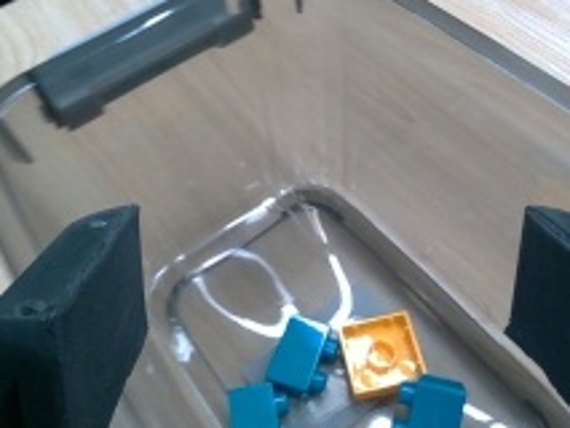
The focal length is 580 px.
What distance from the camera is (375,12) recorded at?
22.6 centimetres

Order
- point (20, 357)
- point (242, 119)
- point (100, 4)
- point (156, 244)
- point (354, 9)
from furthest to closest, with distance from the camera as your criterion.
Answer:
point (100, 4) > point (156, 244) > point (242, 119) > point (354, 9) > point (20, 357)

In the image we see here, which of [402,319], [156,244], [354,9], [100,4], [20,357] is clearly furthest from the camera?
[100,4]

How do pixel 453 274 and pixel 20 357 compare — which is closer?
pixel 20 357

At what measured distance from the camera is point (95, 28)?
1.408 feet

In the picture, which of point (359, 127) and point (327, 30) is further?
point (359, 127)

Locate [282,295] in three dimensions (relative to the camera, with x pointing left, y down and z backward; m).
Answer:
(0.001, 0.041, -0.291)

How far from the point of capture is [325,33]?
253 mm

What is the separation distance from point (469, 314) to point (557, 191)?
93 millimetres

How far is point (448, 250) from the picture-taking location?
280 millimetres

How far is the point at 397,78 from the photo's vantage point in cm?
23.7

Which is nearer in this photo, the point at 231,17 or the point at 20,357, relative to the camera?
the point at 20,357

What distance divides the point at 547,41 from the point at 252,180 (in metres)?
0.219

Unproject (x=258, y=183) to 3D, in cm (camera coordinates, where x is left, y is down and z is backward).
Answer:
(1.5, -1.7, -32.2)

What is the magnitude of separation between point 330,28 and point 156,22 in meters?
0.074

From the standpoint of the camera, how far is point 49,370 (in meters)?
0.069

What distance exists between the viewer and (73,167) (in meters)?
0.234

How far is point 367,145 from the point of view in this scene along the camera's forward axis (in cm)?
28.0

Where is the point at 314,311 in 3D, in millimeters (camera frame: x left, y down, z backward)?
(-14, 47, -284)

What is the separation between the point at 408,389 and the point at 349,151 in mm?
120

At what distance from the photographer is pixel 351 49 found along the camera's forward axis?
0.817 ft

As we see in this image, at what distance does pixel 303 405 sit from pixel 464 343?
0.258 ft

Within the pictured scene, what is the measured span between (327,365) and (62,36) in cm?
31.8
